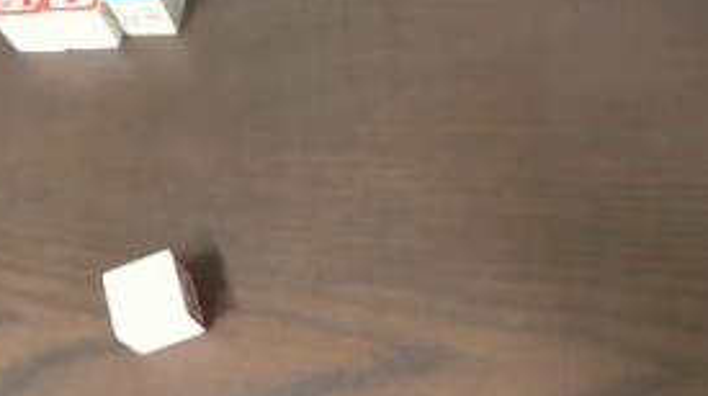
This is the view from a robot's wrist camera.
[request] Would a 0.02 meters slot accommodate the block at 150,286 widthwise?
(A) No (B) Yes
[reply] (A) No
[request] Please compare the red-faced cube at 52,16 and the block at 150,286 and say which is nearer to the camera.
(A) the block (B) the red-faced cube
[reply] (A) the block
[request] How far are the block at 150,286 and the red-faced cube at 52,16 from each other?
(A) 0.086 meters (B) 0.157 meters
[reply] (B) 0.157 meters
